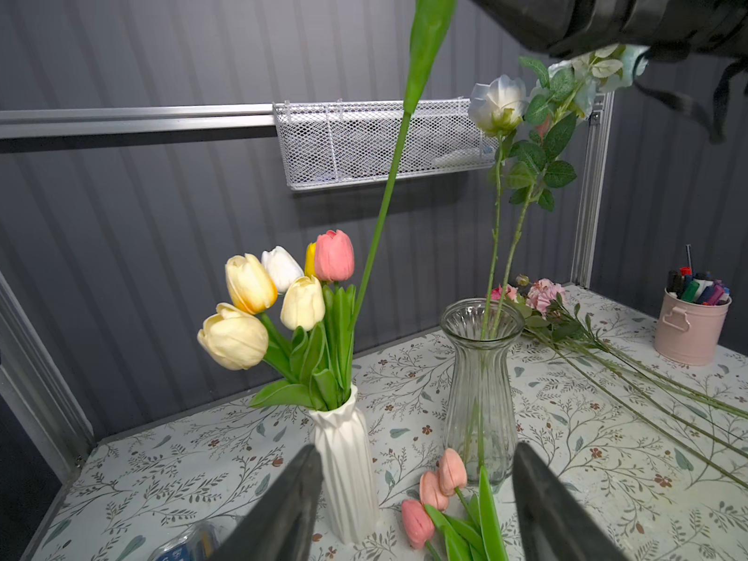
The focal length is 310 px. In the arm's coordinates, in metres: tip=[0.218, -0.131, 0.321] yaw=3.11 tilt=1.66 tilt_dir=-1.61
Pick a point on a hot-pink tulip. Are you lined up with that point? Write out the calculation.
Hot-pink tulip: at (334, 255)
Where the gripper would land if lowered vertically: below the image
Offset right in the image ≈ -0.068 m
Offset up in the image ≈ 0.191 m
Image right, in the arm's axes = (cos(yaw), sin(yaw)) = (cos(3.11), sin(3.11)) = (-1.000, 0.032)
Image up, in the arm's axes = (-sin(yaw), cos(yaw)) = (-0.032, -1.000)
Move = offset right × image right + offset up × image up = -0.068 × (-1.000, 0.032) + 0.191 × (-0.032, -1.000) = (0.062, -0.193) m
New position = tip + move = (0.218, -0.131) + (0.062, -0.193) = (0.280, -0.324) m
Length of the move = √(0.062² + (-0.193)²) = 0.203 m
Lined up (within 0.02 m)? 0.203 ≥ 0.02, so no
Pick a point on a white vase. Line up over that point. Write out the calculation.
White vase: at (346, 462)
Where the gripper would land if lowered vertically: below the image
Offset right in the image ≈ -0.087 m
Offset up in the image ≈ 0.166 m
Image right, in the arm's axes = (cos(yaw), sin(yaw)) = (cos(3.11), sin(3.11)) = (-1.000, 0.032)
Image up, in the arm's axes = (-sin(yaw), cos(yaw)) = (-0.032, -1.000)
Move = offset right × image right + offset up × image up = -0.087 × (-1.000, 0.032) + 0.166 × (-0.032, -1.000) = (0.082, -0.169) m
New position = tip + move = (0.218, -0.131) + (0.082, -0.169) = (0.300, -0.300) m
Length of the move = √(0.082² + (-0.169)²) = 0.188 m
Lined up before moving (within 0.02 m)? 0.188 ≥ 0.02, so no
